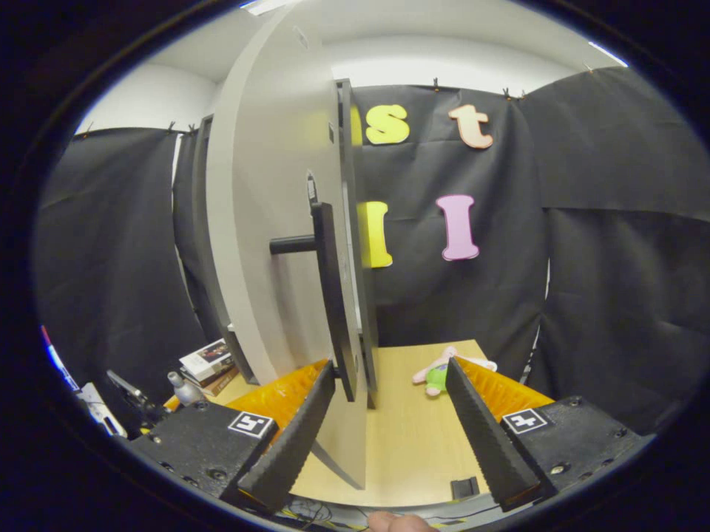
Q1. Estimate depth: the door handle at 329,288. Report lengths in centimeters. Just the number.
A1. 13.7

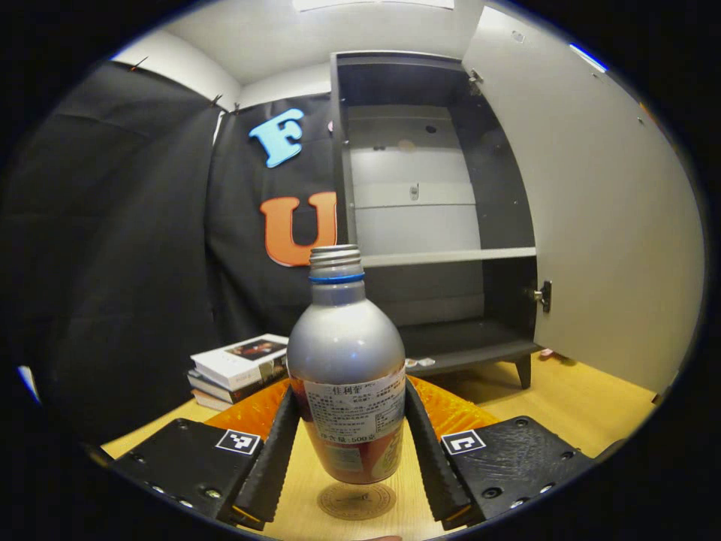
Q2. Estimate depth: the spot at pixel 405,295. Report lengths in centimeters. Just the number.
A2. 60.2

